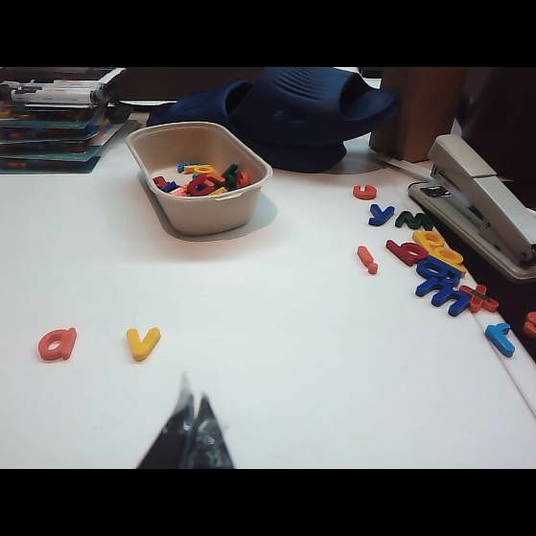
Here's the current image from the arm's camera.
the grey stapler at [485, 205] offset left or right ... Right by 21.4 centimeters.
